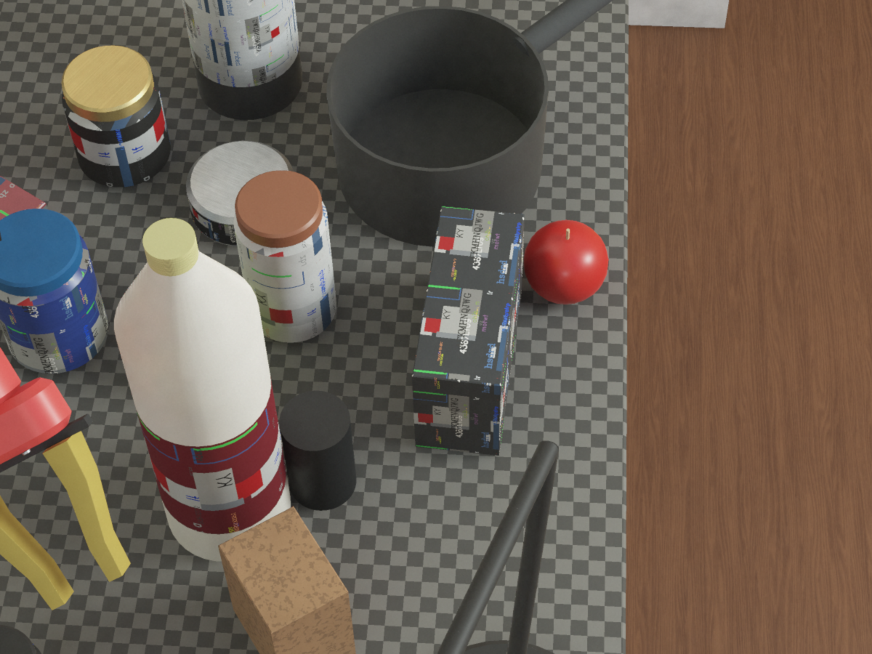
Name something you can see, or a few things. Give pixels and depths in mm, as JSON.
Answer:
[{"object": "bottle", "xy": [201, 391], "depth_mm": 1094}, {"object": "pot", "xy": [442, 114], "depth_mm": 1499}]

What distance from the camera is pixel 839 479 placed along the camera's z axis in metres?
2.240

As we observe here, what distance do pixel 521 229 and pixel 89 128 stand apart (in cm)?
34.9

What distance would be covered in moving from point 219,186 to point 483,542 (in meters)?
0.359

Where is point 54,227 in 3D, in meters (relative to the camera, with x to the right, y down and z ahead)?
(-0.272, -0.071, 1.300)

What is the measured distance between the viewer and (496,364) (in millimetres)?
1249

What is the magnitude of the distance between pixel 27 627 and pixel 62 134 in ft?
1.456

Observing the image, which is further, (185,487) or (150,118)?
(150,118)

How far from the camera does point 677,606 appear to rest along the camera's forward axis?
7.040 ft

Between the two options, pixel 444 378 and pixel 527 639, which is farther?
pixel 444 378

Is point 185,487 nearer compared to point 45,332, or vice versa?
point 185,487

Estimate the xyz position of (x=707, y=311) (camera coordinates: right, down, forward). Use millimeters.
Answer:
(355, -20, 2388)

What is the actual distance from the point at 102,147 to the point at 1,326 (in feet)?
0.562

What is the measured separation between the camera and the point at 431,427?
4.253ft

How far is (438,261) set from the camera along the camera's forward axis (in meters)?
1.300

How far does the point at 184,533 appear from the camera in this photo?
1254 mm

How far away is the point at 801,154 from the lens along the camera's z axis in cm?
253.8

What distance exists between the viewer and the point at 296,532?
3.859ft
